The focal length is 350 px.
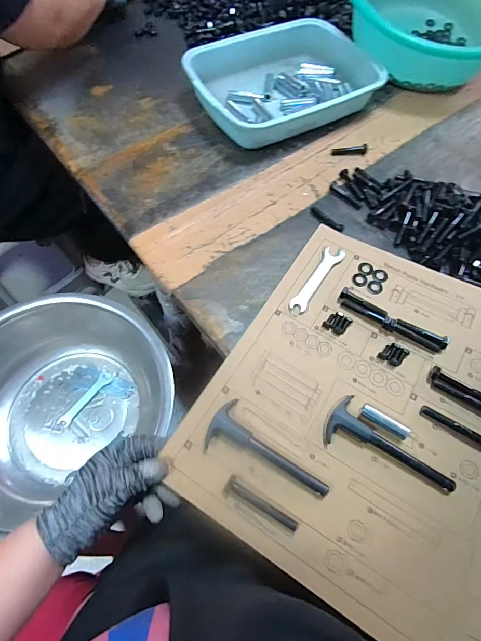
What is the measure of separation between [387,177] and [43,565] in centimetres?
65.2

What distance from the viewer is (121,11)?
32.75 inches

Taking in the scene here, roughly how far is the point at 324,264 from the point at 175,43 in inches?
26.57

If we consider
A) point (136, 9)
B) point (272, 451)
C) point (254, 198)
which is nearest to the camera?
point (272, 451)

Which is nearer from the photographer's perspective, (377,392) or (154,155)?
(377,392)

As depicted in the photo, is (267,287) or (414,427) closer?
(414,427)

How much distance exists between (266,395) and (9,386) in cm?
47.4

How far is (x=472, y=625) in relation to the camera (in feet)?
0.99

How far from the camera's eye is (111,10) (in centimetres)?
80.2

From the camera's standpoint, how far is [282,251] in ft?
1.65

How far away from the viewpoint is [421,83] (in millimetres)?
679

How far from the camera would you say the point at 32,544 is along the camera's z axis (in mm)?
291

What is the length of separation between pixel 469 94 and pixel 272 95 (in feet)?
1.33

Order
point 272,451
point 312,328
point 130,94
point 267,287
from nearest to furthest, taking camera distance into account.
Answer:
point 272,451 → point 312,328 → point 267,287 → point 130,94

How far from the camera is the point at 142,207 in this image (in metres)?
0.54

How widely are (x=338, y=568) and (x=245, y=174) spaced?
53.8 cm

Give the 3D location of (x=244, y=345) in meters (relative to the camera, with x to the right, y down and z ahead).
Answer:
(0.005, 0.029, 0.409)

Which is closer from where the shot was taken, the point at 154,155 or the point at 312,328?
the point at 312,328

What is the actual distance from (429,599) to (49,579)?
1.085ft

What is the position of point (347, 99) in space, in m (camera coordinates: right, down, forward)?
(0.191, -0.396, 0.628)

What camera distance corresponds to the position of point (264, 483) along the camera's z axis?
0.35 m

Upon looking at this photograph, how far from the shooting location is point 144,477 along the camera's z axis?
1.064ft

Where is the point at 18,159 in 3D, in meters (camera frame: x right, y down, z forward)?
(-0.436, -0.316, 0.690)
